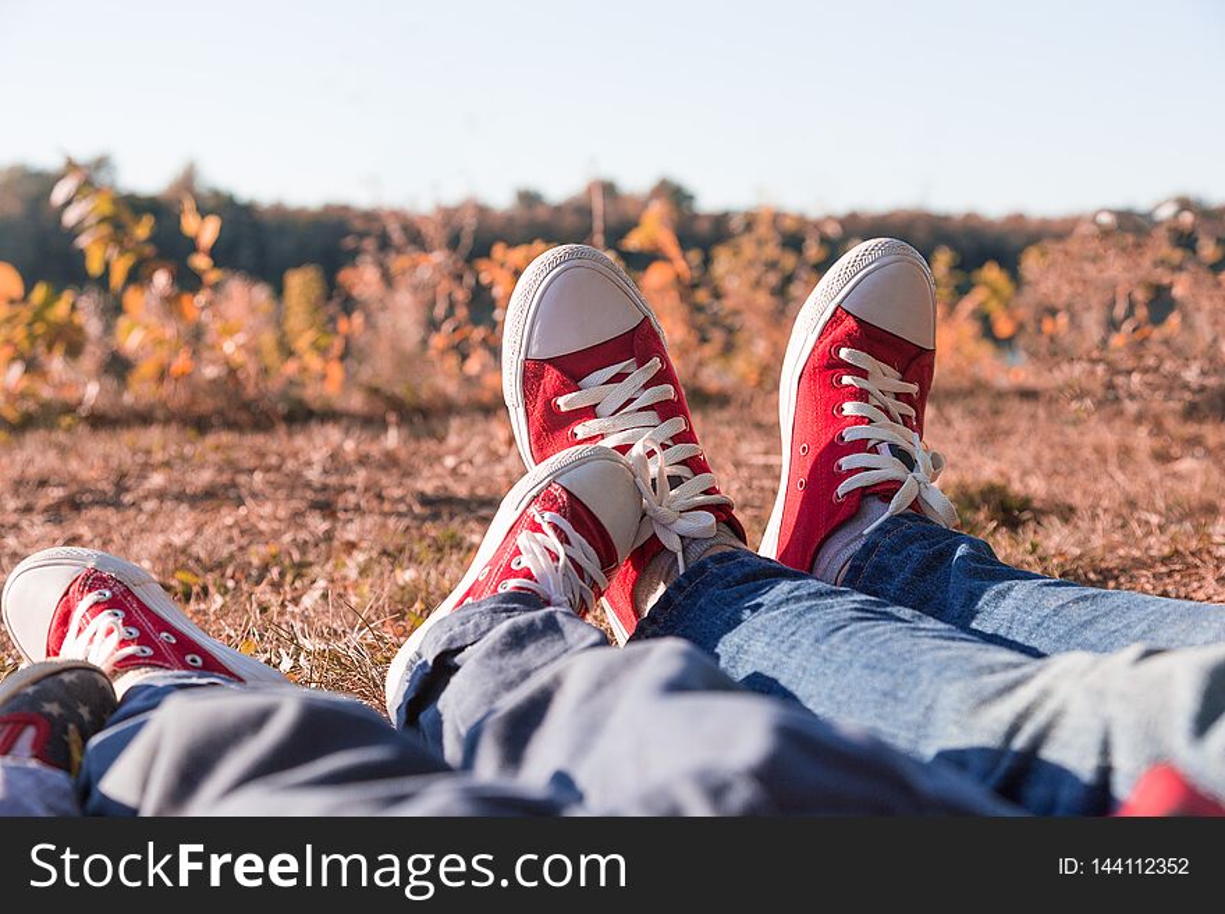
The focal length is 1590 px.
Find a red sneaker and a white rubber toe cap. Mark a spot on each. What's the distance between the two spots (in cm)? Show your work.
Red sneaker: at (609, 401), depth ≈ 99.4 cm
White rubber toe cap: at (581, 308), depth ≈ 101.8 cm
Difference across the image ≈ 6.3 cm
Depth difference = 101.8 − 99.4 = 2.4 cm
Straight-line distance = √(difference across the image² + depth difference²) = √(6.3² + 2.4²) = 6.7 cm
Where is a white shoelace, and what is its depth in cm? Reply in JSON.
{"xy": [649, 451], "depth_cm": 95.3}
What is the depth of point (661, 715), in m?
0.58
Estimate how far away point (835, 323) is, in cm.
102.0
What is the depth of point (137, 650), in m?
0.78
